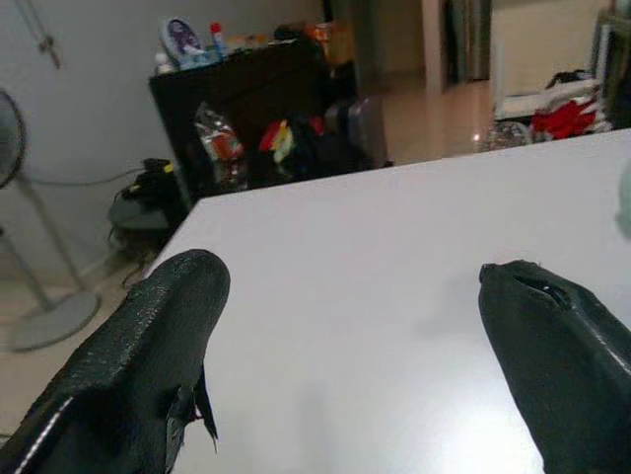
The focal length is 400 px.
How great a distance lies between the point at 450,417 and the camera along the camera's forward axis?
8.96 inches

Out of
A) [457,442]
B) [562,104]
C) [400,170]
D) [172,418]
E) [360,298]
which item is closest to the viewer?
[172,418]

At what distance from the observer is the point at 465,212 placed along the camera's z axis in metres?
0.404

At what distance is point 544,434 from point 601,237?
1.028ft

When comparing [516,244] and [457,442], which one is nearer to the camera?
[457,442]

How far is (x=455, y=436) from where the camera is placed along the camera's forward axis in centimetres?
21.7

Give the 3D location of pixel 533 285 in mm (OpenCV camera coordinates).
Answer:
(43, 10, 81)

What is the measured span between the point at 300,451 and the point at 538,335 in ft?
0.637

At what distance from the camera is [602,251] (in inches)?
12.33

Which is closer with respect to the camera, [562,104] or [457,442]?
[457,442]

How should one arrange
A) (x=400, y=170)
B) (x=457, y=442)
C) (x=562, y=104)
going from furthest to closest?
(x=562, y=104), (x=400, y=170), (x=457, y=442)

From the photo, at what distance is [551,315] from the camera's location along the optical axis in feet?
0.235

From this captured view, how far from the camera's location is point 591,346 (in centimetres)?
6.6

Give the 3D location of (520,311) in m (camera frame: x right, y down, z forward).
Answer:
(0.041, 0.015, 0.081)

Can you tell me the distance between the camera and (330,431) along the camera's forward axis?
237 millimetres

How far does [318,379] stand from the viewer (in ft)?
0.883

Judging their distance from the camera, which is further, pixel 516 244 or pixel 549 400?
pixel 516 244

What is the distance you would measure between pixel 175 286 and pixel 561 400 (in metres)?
0.074

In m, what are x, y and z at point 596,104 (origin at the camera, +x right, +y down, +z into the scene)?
(1.002, -0.478, 1.440)

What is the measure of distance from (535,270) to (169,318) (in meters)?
0.077

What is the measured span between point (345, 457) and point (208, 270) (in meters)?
0.181

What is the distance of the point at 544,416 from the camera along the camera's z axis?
0.078 meters

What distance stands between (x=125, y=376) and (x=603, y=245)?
0.365 m
